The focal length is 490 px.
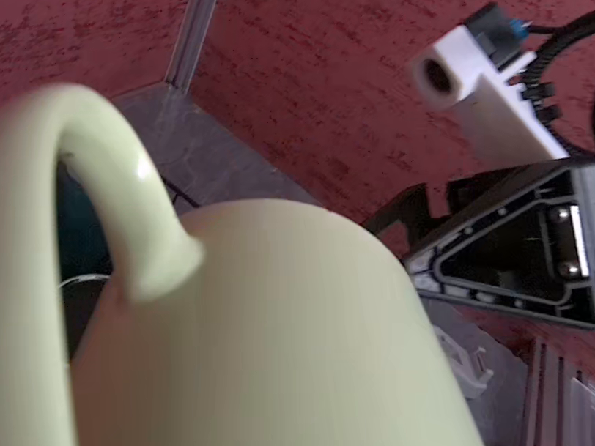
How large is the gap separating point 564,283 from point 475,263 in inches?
1.32

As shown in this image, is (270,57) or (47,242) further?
(270,57)

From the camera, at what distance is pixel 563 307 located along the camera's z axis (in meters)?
0.210

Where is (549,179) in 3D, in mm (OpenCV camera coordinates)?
(100, -17, 206)

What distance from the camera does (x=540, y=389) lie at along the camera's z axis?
0.733 m

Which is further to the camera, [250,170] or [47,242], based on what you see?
[250,170]

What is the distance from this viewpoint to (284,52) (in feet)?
2.630

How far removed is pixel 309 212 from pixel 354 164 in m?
0.740

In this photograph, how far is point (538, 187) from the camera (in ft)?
0.678

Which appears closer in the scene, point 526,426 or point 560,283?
point 560,283

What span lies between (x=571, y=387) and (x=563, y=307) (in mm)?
658

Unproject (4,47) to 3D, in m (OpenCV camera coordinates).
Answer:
(-0.338, -0.189, 0.535)

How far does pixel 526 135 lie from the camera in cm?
23.8

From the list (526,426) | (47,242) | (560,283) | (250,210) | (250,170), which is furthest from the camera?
(250,170)

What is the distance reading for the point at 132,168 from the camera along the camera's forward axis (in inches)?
3.19

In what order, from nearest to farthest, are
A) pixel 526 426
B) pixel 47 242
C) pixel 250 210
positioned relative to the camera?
pixel 47 242, pixel 250 210, pixel 526 426

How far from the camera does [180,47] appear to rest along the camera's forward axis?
85.1 centimetres

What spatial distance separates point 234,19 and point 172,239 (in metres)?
0.806

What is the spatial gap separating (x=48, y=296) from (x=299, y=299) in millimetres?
41

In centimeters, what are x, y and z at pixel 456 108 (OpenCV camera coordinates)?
(8.4, -5.8, 27.0)

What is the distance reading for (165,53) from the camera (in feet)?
2.750

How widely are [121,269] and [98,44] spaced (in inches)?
27.11

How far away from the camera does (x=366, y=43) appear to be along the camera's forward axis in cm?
74.1
